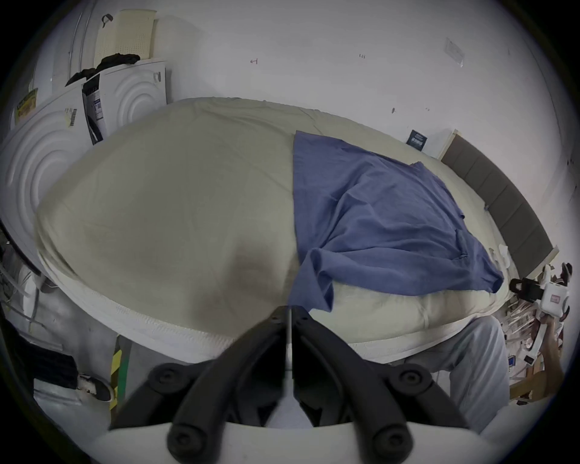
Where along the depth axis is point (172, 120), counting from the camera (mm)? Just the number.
430
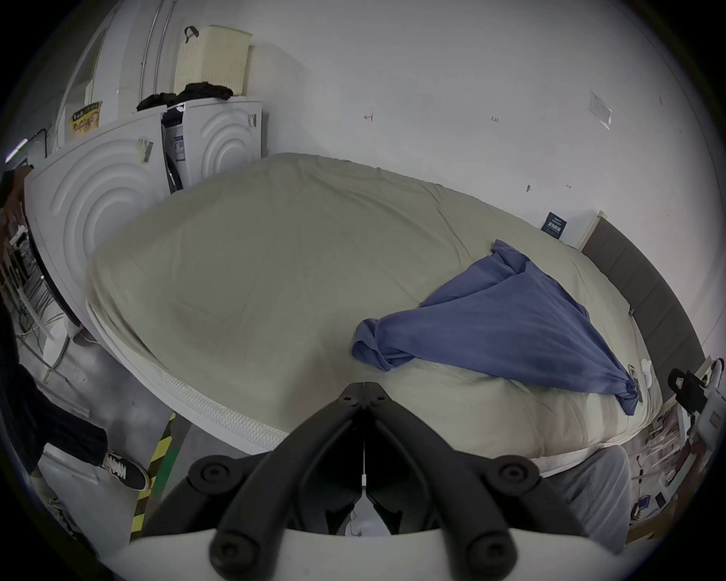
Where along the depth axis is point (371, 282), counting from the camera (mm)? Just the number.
340
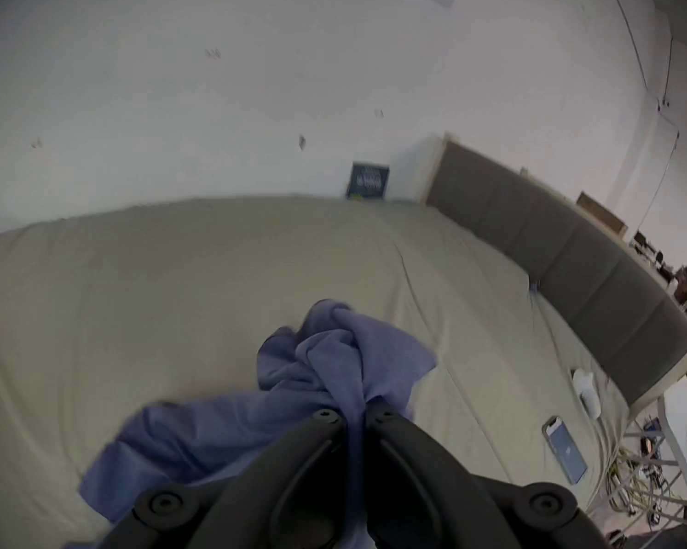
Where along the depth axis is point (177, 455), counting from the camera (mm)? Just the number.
183
